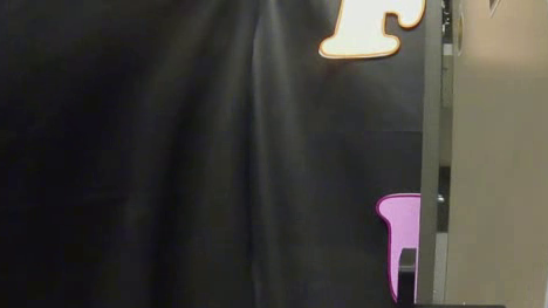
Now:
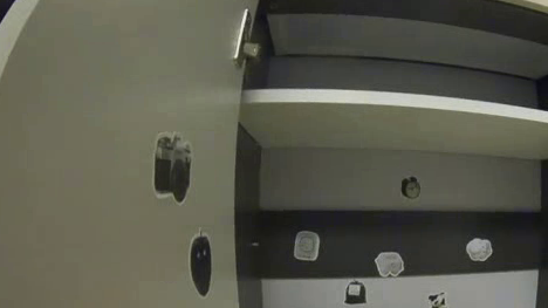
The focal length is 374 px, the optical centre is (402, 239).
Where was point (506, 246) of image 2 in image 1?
out of view
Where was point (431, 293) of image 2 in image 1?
out of view
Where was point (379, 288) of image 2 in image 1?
out of view
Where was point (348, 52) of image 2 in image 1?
hidden
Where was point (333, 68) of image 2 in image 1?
hidden
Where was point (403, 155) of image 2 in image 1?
out of view
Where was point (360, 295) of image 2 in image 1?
hidden
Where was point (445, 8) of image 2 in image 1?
out of view
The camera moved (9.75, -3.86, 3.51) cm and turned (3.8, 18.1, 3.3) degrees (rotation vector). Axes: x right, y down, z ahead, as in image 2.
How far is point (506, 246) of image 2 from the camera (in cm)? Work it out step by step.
Match in image 1: out of view, so can't triangulate
Depth ≈ 65.3 cm
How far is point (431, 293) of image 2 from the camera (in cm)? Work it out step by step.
Match in image 1: out of view, so can't triangulate
Depth ≈ 62.9 cm
